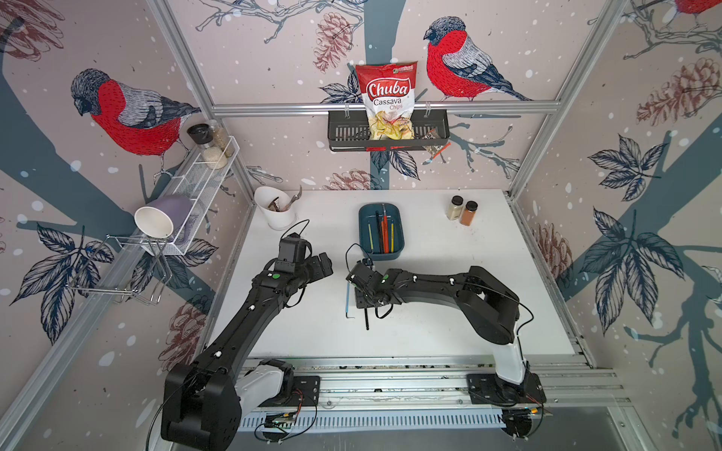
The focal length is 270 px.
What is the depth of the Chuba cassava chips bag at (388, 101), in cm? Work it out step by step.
Real size ≈ 15.7 cm
Edges: (363, 101), (414, 101)
Size in pixels = 414 - 363 = 51 px
Distance = focal length × real size / size in pixels = 270 × 15.7 / 51 = 83.1 cm
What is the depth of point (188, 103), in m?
0.862
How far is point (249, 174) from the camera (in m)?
1.199
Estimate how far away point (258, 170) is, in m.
1.188
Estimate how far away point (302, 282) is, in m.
0.694
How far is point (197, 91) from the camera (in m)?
0.880
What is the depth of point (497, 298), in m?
0.534
